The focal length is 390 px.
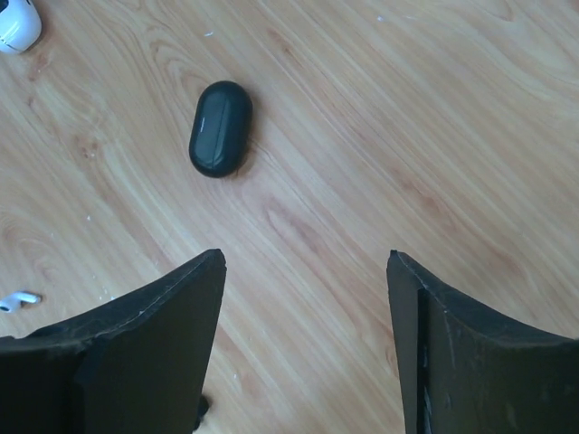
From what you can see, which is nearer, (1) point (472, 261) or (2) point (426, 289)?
(2) point (426, 289)

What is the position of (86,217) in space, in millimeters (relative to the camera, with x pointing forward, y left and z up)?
(327, 165, 0)

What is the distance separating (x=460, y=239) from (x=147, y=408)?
0.675 ft

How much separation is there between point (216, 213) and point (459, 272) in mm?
172

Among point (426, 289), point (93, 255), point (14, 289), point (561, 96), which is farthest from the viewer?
point (14, 289)

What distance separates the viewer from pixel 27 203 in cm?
34.6

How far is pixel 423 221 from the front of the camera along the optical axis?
0.244 metres

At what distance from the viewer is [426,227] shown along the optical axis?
244mm

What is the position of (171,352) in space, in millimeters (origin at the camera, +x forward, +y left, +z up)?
(101, 30, -34)

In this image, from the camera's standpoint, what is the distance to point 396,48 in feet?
0.817

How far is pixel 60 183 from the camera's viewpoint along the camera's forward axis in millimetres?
335

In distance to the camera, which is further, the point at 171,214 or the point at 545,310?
the point at 171,214

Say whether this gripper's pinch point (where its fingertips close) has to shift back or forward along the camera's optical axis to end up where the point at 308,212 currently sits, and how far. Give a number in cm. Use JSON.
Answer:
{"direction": "forward", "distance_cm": 11.9}

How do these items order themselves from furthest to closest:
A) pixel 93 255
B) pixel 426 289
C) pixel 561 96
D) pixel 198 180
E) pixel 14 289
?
1. pixel 14 289
2. pixel 93 255
3. pixel 198 180
4. pixel 561 96
5. pixel 426 289

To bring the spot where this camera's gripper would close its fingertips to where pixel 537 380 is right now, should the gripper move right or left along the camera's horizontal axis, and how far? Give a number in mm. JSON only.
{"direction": "right", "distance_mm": 26}

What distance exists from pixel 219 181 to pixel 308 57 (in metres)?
0.109

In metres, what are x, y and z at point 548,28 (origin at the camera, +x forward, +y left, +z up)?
(0.221, -0.156, 0.114)

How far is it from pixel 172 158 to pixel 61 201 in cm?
11.1

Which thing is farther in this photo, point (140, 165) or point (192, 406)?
point (140, 165)

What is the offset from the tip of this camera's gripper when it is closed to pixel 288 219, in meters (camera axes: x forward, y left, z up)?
(0.123, 0.005, 0.016)

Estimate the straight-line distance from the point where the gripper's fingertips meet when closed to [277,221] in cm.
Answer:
12.7

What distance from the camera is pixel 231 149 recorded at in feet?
0.862

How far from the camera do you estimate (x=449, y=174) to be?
0.785 ft

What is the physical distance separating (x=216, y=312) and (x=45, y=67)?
312 millimetres

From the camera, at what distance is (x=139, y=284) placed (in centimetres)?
31.1

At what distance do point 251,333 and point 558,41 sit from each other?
274 mm

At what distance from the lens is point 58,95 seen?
0.335 metres
